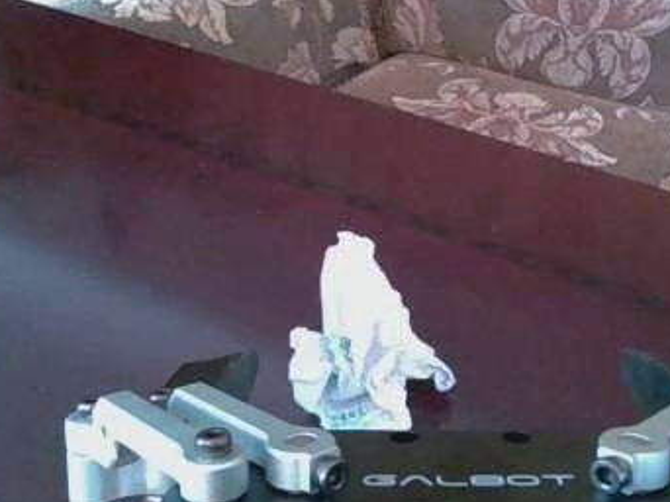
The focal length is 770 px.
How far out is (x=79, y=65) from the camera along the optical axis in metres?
0.401

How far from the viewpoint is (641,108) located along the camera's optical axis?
1151mm

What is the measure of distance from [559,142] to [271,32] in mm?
441

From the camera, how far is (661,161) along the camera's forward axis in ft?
3.369

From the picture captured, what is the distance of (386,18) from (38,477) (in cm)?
117.1

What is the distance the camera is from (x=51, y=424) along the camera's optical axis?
0.233 m

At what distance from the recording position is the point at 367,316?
22.8cm

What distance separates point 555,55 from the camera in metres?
1.183

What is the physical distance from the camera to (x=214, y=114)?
36.3 cm

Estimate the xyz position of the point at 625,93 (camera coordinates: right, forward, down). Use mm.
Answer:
(460, 1161, -249)

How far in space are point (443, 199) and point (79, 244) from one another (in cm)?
14.2

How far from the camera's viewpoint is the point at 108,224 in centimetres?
30.3

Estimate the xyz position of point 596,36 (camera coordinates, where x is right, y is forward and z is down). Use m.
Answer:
(0.411, 1.150, -0.337)

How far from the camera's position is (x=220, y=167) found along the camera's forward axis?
0.331m

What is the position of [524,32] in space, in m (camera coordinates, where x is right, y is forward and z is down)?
(0.304, 1.188, -0.352)

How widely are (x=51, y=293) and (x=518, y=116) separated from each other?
0.948 meters

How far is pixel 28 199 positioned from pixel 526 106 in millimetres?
945

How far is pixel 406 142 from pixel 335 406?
151 millimetres
